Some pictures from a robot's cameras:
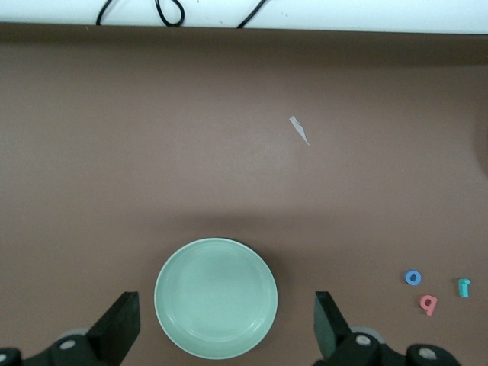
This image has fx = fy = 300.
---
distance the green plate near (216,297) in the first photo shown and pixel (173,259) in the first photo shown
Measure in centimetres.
I get 9.7 centimeters.

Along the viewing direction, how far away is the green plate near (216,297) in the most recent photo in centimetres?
I'd estimate 49.4 centimeters.

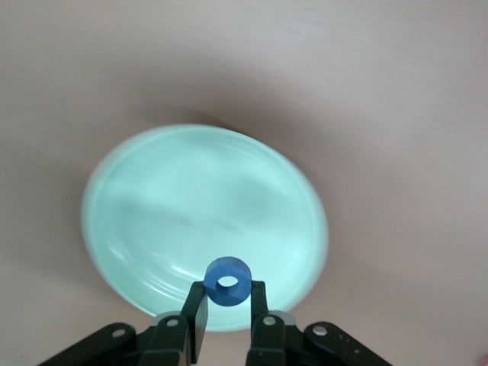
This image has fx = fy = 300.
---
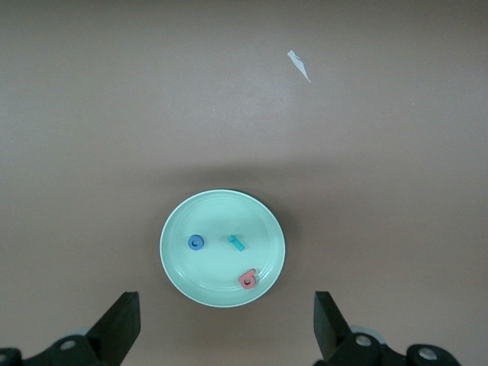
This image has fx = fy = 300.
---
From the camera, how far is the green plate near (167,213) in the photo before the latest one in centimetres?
Somewhere near 26.3 centimeters.

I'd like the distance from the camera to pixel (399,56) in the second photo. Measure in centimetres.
Looks like 21.2 centimeters.

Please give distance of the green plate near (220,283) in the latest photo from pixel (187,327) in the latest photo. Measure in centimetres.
Close to 10.9 centimeters.

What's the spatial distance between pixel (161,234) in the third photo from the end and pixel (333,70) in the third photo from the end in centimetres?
Looks like 39.7 centimeters.

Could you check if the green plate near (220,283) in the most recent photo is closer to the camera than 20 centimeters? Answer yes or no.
No

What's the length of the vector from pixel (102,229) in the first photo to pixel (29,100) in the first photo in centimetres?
My estimate is 25.0 centimeters.

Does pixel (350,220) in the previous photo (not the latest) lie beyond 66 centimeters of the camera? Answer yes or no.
No

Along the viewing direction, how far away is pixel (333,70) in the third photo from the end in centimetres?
About 48.7 centimeters.

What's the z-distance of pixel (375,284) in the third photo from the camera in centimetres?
About 50.2 centimeters.

